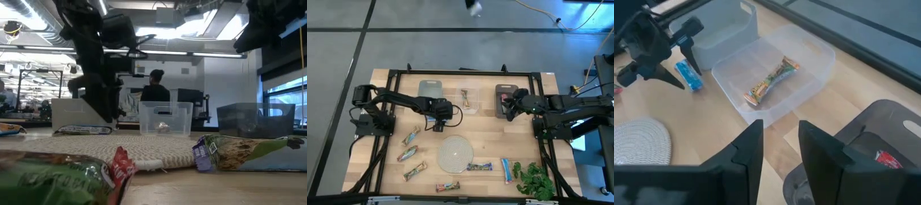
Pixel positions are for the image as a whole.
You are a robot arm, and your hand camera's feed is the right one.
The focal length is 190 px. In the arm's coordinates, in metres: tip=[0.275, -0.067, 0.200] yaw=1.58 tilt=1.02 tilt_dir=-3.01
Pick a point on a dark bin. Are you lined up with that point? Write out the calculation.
Dark bin: pixel (898, 131)
Going straight down, the gripper lands at: (795, 197)
Offset right in the picture ≈ 0.162 m
Offset up in the picture ≈ 0.078 m
Picture right, in the arm's axes = (cos(yaw), sin(yaw)) = (cos(1.58), sin(1.58)) = (-0.009, 1.000)
Picture up, in the arm's axes = (-sin(yaw), cos(yaw)) = (-1.000, -0.009)
Move = offset right · picture right + offset up · picture up = 0.162 · (-0.009, 1.000) + 0.078 · (-1.000, -0.009) = (-0.079, 0.161) m
Goal = tip + move = (0.275, -0.067) + (-0.079, 0.161) = (0.196, 0.094) m
Length of the move = √((-0.079)² + 0.161²) = 0.179 m
Lined up (within 0.02 m)? 0.179 ≥ 0.02, so no
